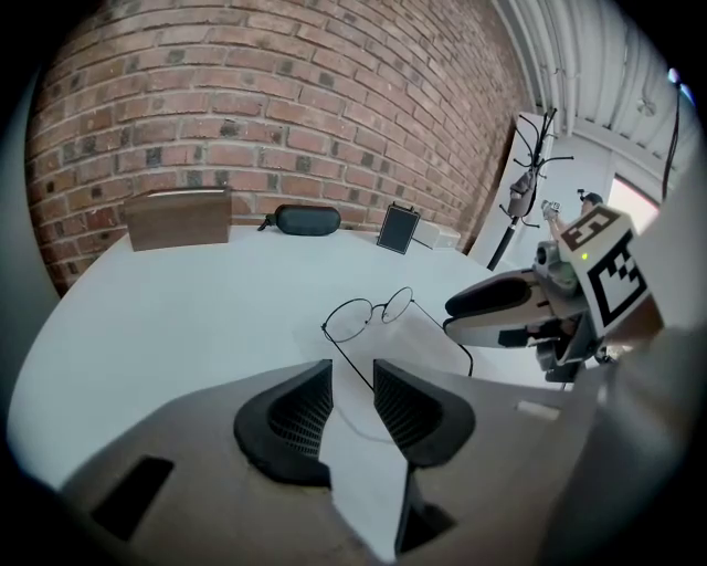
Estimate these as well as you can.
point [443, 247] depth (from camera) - 65.4 centimeters
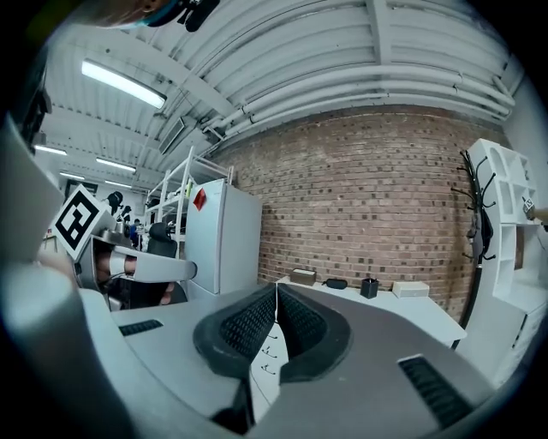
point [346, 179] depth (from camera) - 102.6 centimeters
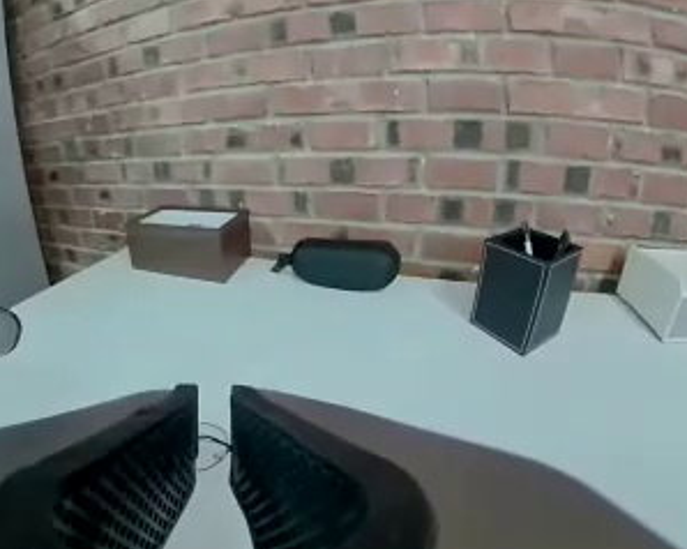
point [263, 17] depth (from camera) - 46.2 centimeters
